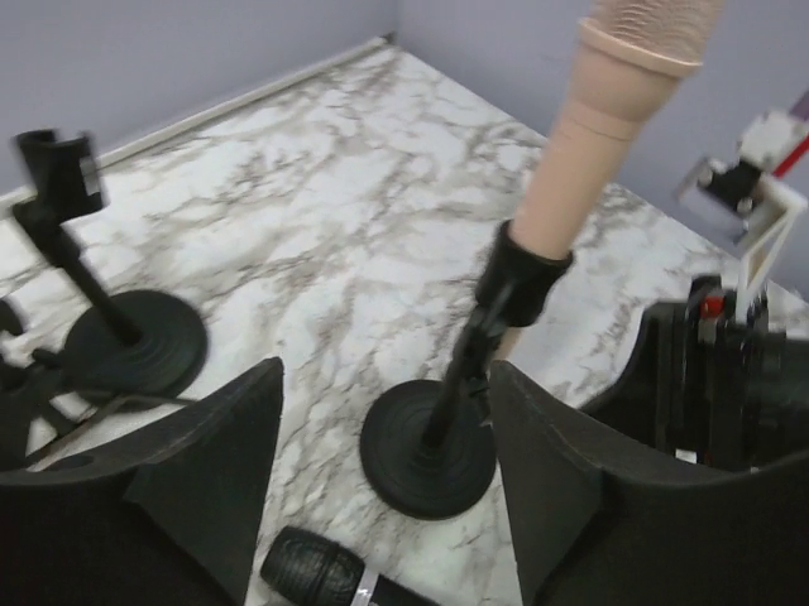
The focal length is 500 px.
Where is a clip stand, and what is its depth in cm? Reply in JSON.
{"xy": [147, 337], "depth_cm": 40.5}
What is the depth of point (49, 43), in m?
0.451
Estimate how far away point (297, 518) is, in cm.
36.3
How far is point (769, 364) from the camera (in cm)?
20.3
